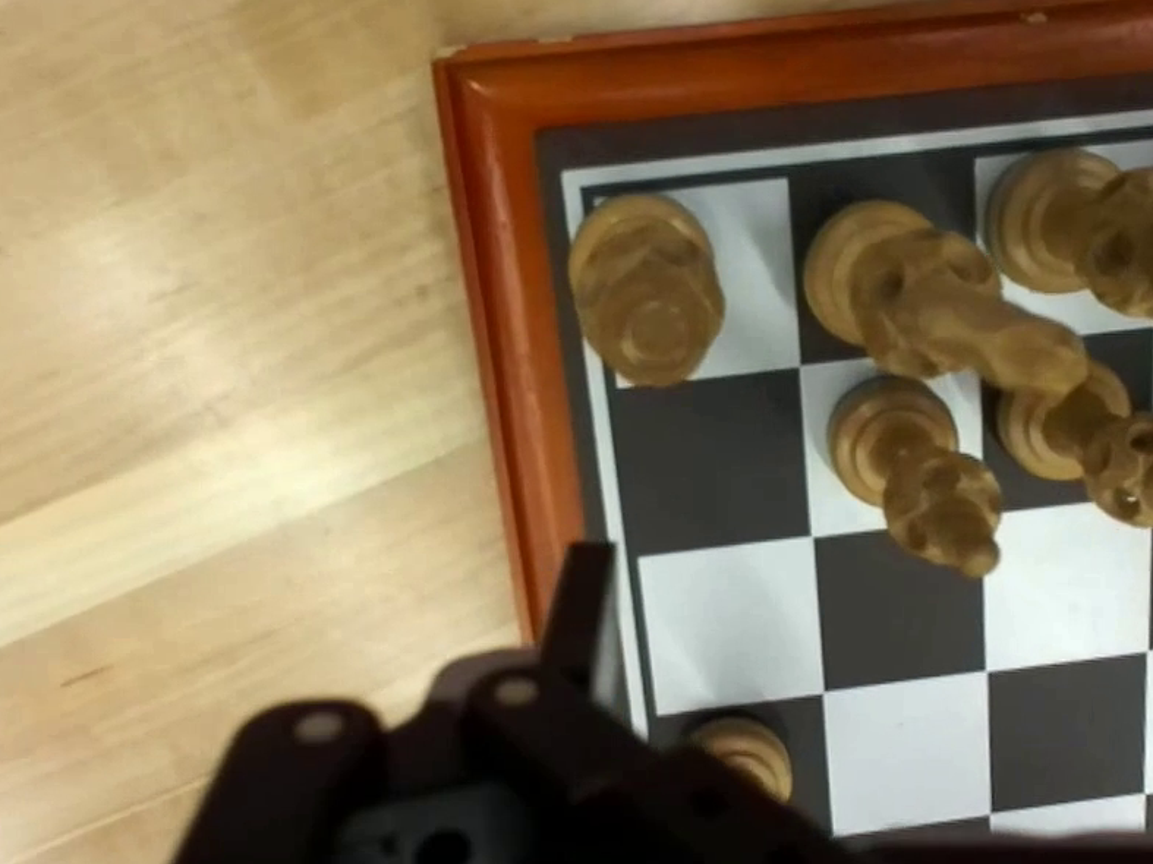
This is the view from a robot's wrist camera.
Input: To move the chessboard near (x=986, y=705) toward the middle of the image, do I slide it left or right?
Output: Left
Input: If one sentence says the dark square near (x=1071, y=705) is not left of centre and another says the dark square near (x=1071, y=705) is not right of centre, which sentence is correct, the second or the first?
Output: The first
